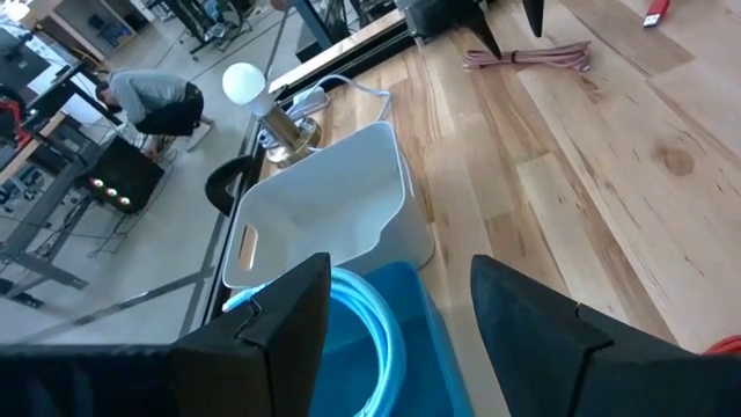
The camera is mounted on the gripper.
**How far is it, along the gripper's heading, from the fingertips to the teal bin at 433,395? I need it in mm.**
About 116 mm

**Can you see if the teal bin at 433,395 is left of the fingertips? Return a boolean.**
False

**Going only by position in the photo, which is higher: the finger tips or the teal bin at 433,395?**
The finger tips

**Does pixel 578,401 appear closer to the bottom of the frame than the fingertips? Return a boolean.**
True

